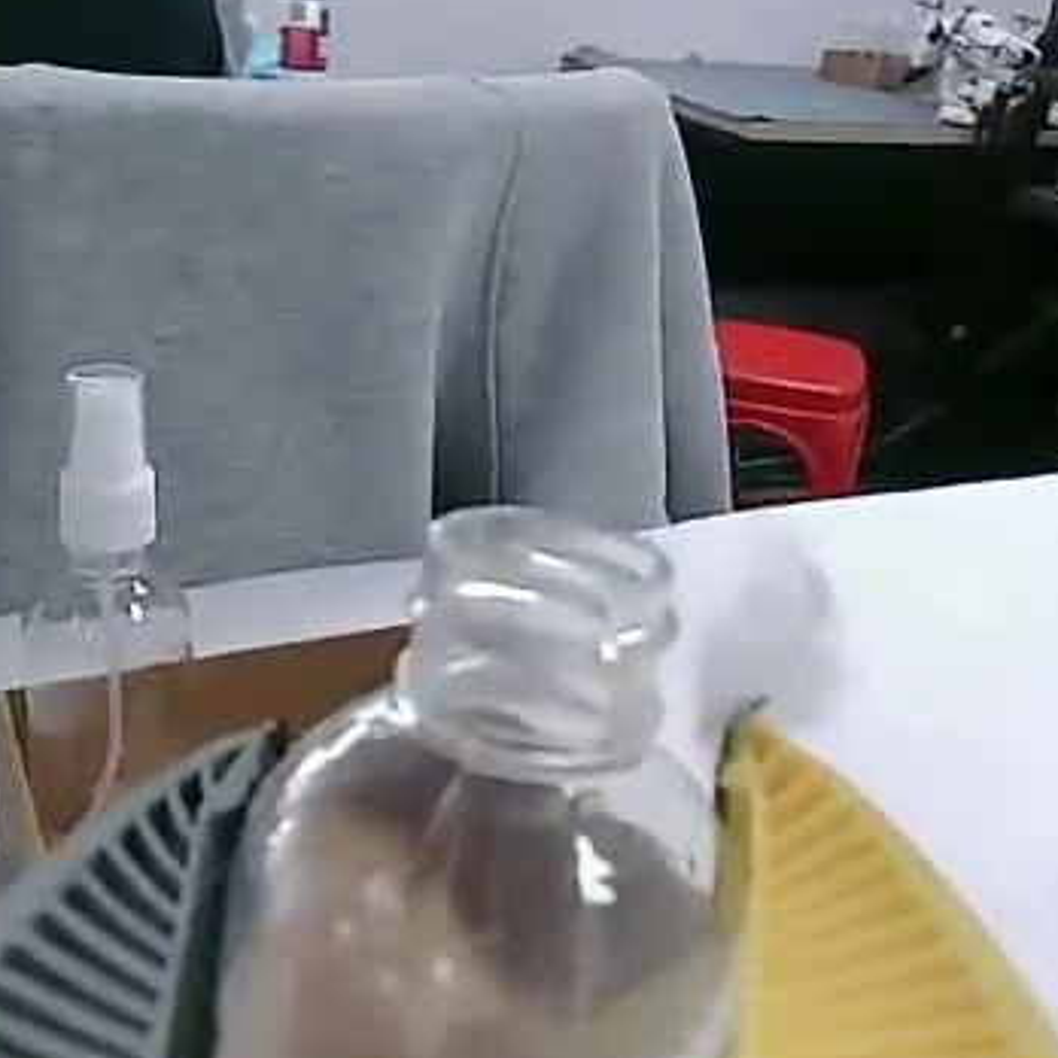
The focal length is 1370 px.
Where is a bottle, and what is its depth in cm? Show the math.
Pixel: (478, 1004)
Opposite edges: (241, 854), (712, 854)
Size in the image = 712 - 241 = 471 px
Actual size ~ 3.6 cm
Distance from the camera = focal length * actual size / size in the image = 1370 * 3.6 / 471 = 10.5 cm
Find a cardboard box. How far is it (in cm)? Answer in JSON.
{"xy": [59, 776], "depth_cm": 34.2}
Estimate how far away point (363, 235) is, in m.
0.508
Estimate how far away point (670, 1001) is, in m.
0.101
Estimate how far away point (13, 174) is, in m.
0.453
